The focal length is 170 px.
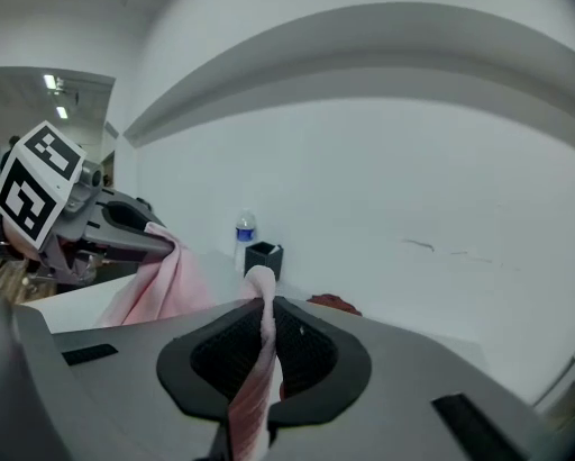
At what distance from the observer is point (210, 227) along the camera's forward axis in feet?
2.330

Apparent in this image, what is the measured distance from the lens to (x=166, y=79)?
51.3 cm

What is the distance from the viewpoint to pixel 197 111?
2.130 ft

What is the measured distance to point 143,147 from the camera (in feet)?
3.577

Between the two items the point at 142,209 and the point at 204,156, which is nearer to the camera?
the point at 142,209

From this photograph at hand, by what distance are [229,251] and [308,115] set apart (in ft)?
1.863

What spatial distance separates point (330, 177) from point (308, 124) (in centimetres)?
16.5

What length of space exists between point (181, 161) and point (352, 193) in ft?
2.832

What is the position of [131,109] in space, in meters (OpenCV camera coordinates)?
(-1.304, -1.018, 0.875)

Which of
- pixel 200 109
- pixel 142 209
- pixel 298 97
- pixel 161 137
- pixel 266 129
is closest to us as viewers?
pixel 142 209

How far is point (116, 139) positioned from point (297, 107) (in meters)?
2.050

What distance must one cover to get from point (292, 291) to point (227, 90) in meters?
0.805

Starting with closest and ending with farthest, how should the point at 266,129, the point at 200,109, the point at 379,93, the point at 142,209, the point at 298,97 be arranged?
the point at 142,209 < the point at 379,93 < the point at 298,97 < the point at 266,129 < the point at 200,109

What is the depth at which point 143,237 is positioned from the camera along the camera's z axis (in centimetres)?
14.8

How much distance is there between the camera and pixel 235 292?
0.467m

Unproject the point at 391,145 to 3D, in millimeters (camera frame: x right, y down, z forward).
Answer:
(247, -191, 342)

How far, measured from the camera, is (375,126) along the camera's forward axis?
0.347 meters

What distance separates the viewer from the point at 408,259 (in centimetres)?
37.1

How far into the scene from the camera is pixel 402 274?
382mm

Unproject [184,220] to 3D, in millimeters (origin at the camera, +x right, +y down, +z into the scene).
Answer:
(-559, -46, 825)

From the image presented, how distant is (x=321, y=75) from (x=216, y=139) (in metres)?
0.470

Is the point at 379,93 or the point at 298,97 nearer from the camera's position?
the point at 379,93

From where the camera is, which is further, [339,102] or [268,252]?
[268,252]
